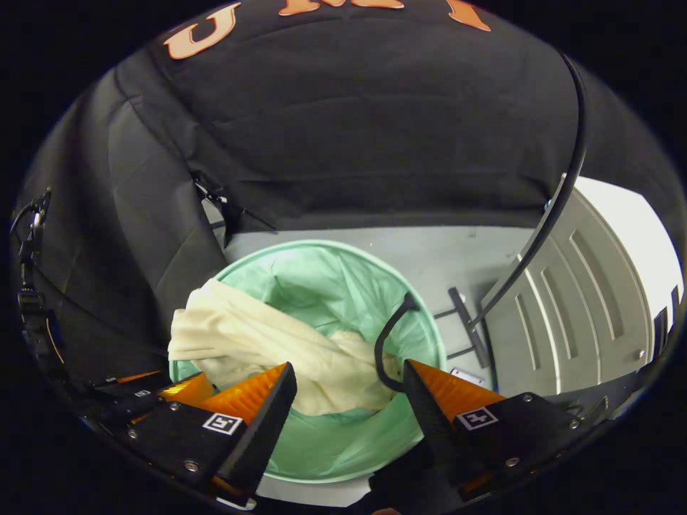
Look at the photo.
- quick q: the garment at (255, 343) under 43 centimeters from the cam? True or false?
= true
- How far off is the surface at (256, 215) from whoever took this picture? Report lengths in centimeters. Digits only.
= 91
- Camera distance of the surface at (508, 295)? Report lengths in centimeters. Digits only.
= 47
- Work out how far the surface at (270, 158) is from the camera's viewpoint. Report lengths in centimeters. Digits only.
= 71
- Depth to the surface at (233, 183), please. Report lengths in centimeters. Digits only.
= 79
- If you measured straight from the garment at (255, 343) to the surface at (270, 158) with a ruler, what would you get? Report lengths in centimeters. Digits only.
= 71
